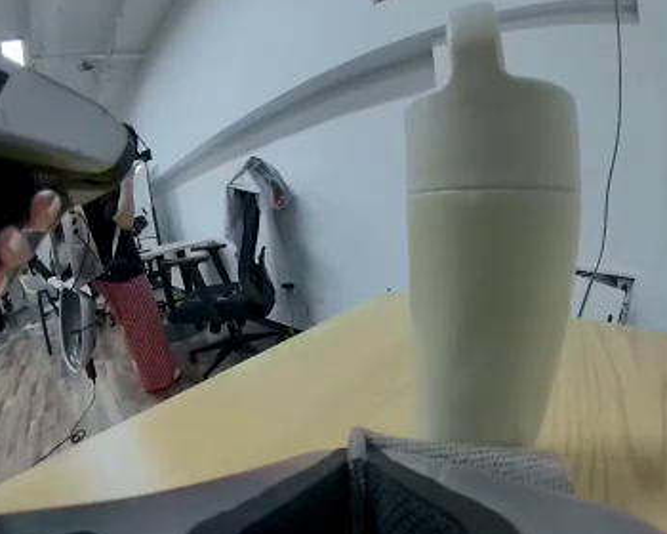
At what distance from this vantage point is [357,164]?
129.5 centimetres

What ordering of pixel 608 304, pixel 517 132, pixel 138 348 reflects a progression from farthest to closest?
pixel 138 348 → pixel 608 304 → pixel 517 132

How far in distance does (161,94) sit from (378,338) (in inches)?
131.42

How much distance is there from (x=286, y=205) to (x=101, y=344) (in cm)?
219.2

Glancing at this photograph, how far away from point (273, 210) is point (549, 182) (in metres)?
1.817

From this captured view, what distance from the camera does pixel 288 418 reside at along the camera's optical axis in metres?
0.198

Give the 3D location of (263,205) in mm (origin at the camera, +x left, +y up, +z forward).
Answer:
(344, 310, 1416)

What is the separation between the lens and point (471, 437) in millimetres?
103

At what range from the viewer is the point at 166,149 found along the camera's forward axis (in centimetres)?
255.5

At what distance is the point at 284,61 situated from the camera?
50.70 inches

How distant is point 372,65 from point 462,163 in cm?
130.3

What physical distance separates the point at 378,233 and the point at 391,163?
1.022ft

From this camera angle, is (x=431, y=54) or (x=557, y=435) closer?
(x=557, y=435)

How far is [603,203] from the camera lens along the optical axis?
611 millimetres

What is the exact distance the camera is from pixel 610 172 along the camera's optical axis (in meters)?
0.564

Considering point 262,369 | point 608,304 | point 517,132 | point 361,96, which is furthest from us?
point 361,96

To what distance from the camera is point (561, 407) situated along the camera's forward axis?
15.9cm

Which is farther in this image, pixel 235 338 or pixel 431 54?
pixel 235 338

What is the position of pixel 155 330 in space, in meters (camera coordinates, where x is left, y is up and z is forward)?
(1.012, -0.334, 1.464)

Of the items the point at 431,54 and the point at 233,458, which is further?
the point at 431,54

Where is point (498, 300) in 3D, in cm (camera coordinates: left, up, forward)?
(-4.9, -0.9, 7.7)

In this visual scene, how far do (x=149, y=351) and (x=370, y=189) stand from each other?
1452mm

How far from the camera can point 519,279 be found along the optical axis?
7.3cm
